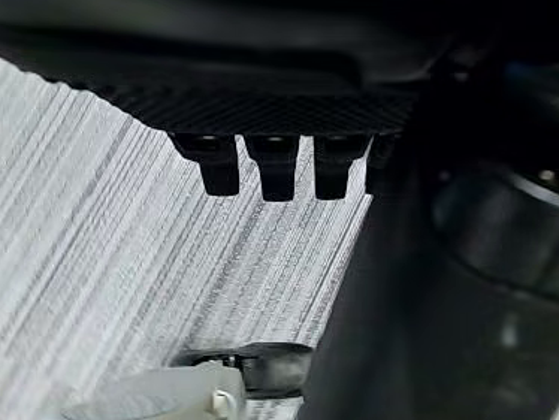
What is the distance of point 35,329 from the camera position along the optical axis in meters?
0.582

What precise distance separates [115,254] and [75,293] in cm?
6.9

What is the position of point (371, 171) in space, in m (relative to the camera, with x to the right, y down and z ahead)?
(0.023, -0.010, 0.112)

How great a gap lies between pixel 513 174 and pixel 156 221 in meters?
0.603

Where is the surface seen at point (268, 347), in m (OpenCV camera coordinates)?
(-0.015, 0.171, 0.557)

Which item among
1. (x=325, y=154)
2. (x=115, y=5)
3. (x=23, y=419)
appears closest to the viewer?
(x=115, y=5)

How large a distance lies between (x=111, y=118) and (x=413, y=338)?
66.6 centimetres

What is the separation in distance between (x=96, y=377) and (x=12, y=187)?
0.275 metres

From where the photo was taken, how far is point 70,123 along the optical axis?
653 mm

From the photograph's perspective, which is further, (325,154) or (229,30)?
(325,154)

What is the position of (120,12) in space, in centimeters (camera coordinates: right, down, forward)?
(-1.5, -1.8, 4.6)

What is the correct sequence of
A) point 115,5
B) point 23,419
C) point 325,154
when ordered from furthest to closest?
point 23,419 → point 325,154 → point 115,5

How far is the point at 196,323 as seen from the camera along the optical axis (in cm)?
57.8

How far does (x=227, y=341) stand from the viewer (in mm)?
571

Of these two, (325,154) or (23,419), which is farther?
(23,419)

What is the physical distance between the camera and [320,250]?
599mm

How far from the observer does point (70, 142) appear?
646 millimetres

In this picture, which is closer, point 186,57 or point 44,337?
point 186,57

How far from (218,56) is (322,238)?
1.838 ft

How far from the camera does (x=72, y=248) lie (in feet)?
1.994

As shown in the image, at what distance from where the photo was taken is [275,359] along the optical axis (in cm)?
54.2

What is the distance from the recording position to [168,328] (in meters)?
0.577

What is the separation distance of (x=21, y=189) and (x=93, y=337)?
22.0cm
